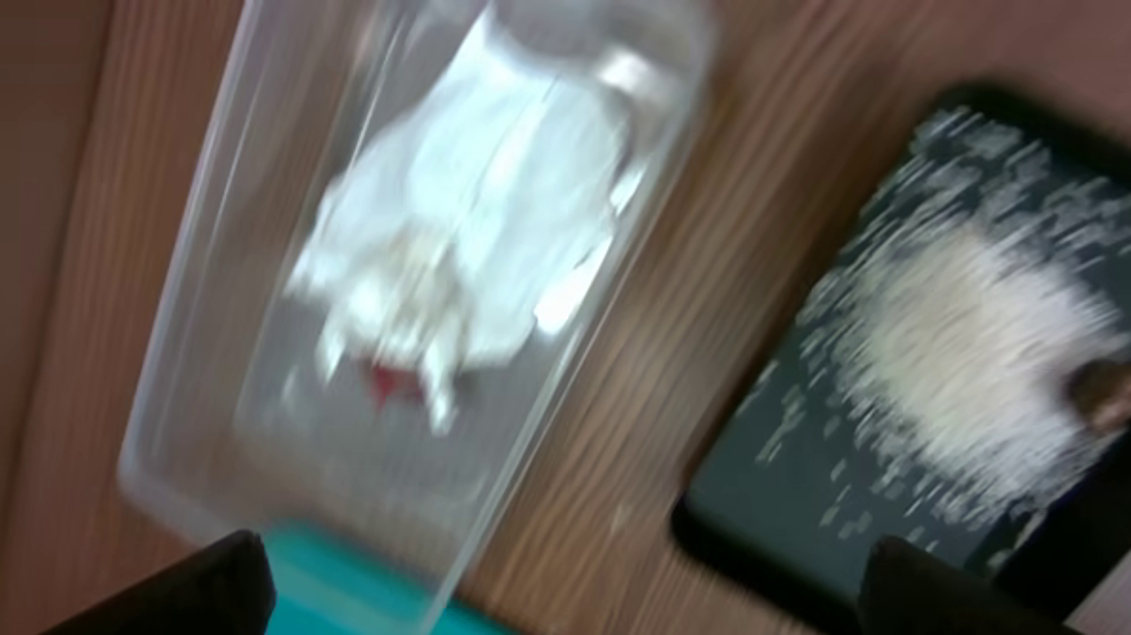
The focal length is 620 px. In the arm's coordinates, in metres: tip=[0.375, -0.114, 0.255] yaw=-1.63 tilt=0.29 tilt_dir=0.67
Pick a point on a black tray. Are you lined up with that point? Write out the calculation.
Black tray: pixel (755, 504)
Spot straight below the gripper: (656, 303)
Offset right in the picture: about 0.062 m
Offset up in the picture: about -0.115 m
Picture right, in the arm's axes = (cos(yaw), sin(yaw)) = (cos(-1.63), sin(-1.63)) = (-0.059, -0.998)
Picture up, in the arm's axes = (-sin(yaw), cos(yaw)) = (0.998, -0.059)
Move = offset right * picture right + offset up * picture up = 0.062 * (-0.059, -0.998) + (-0.115) * (0.998, -0.059) = (-0.118, -0.055) m
New position = tip + move = (0.375, -0.114) + (-0.118, -0.055) = (0.257, -0.169) m
Length of the move = sqrt((-0.118)^2 + (-0.055)^2) = 0.130 m
Lined up (within 0.02 m)? 0.130 >= 0.02, so no
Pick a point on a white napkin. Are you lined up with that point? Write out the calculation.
White napkin: pixel (464, 211)
Spot straight below the gripper: (656, 303)
Offset right in the picture: about -0.107 m
Offset up in the picture: about 0.051 m
Picture right, in the arm's axes = (cos(yaw), sin(yaw)) = (cos(-1.63), sin(-1.63)) = (-0.059, -0.998)
Picture up, in the arm's axes = (-sin(yaw), cos(yaw)) = (0.998, -0.059)
Move = offset right * picture right + offset up * picture up = -0.107 * (-0.059, -0.998) + 0.051 * (0.998, -0.059) = (0.057, 0.104) m
New position = tip + move = (0.375, -0.114) + (0.057, 0.104) = (0.432, -0.010) m
Length of the move = sqrt(0.057^2 + 0.104^2) = 0.119 m
Lined up (within 0.02 m)? 0.119 >= 0.02, so no
